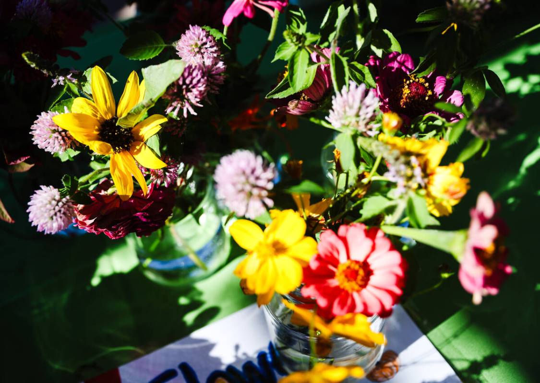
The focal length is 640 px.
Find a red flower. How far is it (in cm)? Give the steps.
Location: (354, 272)
Endpoints: (305, 284), (404, 262)
Span in the image = sqrt((404 - 305)**2 + (284 - 262)**2) = 101 px
Actual span ~ 5.3 cm
Distance = focal length * actual span / span in the image = 640 * 5.3 / 101 = 33.6 cm
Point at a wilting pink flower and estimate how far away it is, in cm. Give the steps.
Location: (484, 252)
Endpoints: (479, 304), (487, 193)
Span in the image = sqrt((487 - 479)**2 + (304 - 193)**2) = 111 px
Actual span ~ 4.9 cm
Distance = focal length * actual span / span in the image = 640 * 4.9 / 111 = 28.3 cm
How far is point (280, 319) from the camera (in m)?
0.478
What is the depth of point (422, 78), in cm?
39.3
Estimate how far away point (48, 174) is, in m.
0.498
